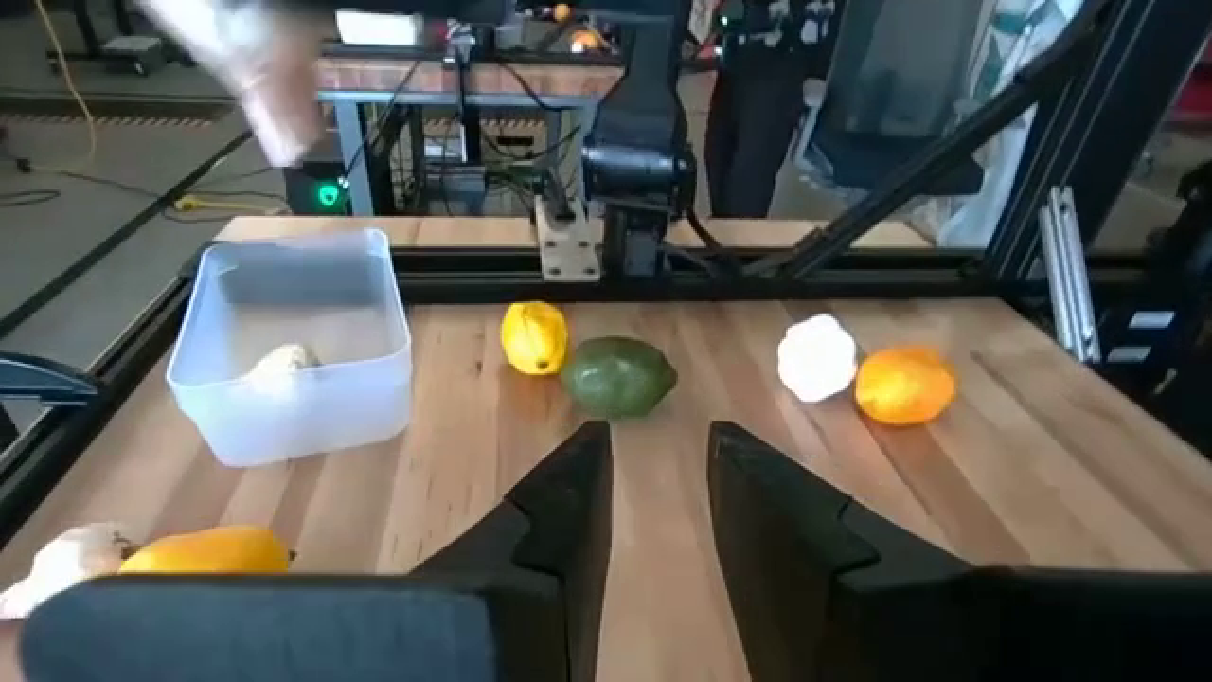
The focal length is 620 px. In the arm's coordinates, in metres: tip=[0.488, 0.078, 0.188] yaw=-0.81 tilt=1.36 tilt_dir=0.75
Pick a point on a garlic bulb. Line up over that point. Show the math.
Garlic bulb: at (819, 351)
Where the gripper would land: below the picture
Offset right in the picture ≈ 0.139 m
Offset up in the picture ≈ 0.275 m
Picture right, in the arm's axes = (cos(yaw), sin(yaw)) = (cos(-0.81), sin(-0.81)) = (0.689, -0.724)
Picture up, in the arm's axes = (-sin(yaw), cos(yaw)) = (0.724, 0.689)
Move = offset right × picture right + offset up × picture up = 0.139 × (0.689, -0.724) + 0.275 × (0.724, 0.689) = (0.295, 0.089) m
Goal = tip + move = (0.488, 0.078) + (0.295, 0.089) = (0.783, 0.167) m
Distance to move = √(0.295² + 0.089²) = 0.308 m
Already lined up (within 0.02 m)? 0.308 ≥ 0.02, so no
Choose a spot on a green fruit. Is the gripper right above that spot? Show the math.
Green fruit: at (620, 376)
Where the gripper would land: below the picture
Offset right in the picture ≈ 0.000 m
Offset up in the picture ≈ 0.241 m
Picture right, in the arm's axes = (cos(yaw), sin(yaw)) = (cos(-0.81), sin(-0.81)) = (0.689, -0.724)
Picture up, in the arm's axes = (-sin(yaw), cos(yaw)) = (0.724, 0.689)
Move = offset right × picture right + offset up × picture up = 0.000 × (0.689, -0.724) + 0.241 × (0.724, 0.689) = (0.174, 0.166) m
Goal = tip + move = (0.488, 0.078) + (0.174, 0.166) = (0.662, 0.244) m
Distance to move = √(0.174² + 0.166²) = 0.240 m
Lined up (within 0.02 m)? 0.240 ≥ 0.02, so no
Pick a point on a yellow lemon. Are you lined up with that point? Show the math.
Yellow lemon: at (533, 324)
Where the gripper would land: below the picture
Offset right in the picture ≈ -0.059 m
Offset up in the picture ≈ 0.290 m
Picture right, in the arm's axes = (cos(yaw), sin(yaw)) = (cos(-0.81), sin(-0.81)) = (0.689, -0.724)
Picture up, in the arm's axes = (-sin(yaw), cos(yaw)) = (0.724, 0.689)
Move = offset right × picture right + offset up × picture up = -0.059 × (0.689, -0.724) + 0.290 × (0.724, 0.689) = (0.169, 0.243) m
Goal = tip + move = (0.488, 0.078) + (0.169, 0.243) = (0.657, 0.321) m
Distance to move = √(0.169² + 0.243²) = 0.296 m
Lined up (within 0.02 m)? 0.296 ≥ 0.02, so no
